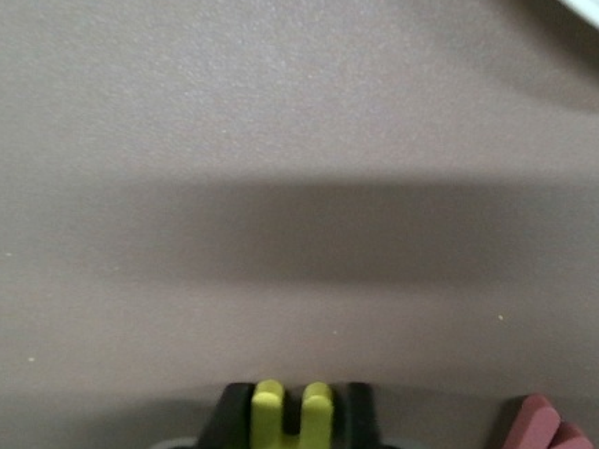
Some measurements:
Estimate how far from the lens pixel (x=313, y=401) is. In inches, please. No need to be exact.
~6 in.
Estimate how far from the lens pixel (x=464, y=36) is. In inches, please. No need to be exact.
~5 in.
Estimate how far from the lens pixel (x=254, y=189) is. In inches, please. No need to be exact.
~6 in.
Estimate how far from the lens pixel (x=449, y=190) is. In inches, please. No need to be exact.
~6 in.
Estimate how far from the lens pixel (x=223, y=218) is. In inches, please. No need to be exact.
~6 in.
Estimate how far from the lens pixel (x=73, y=221) is. In inches, please. No need to be exact.
~6 in.
Range to pixel (x=28, y=389) in inches? No need to be exact.
~6 in.
Now find how far pixel (x=464, y=36) is from pixel (x=223, y=218). In inches, please. No need to be exact.
~3 in.
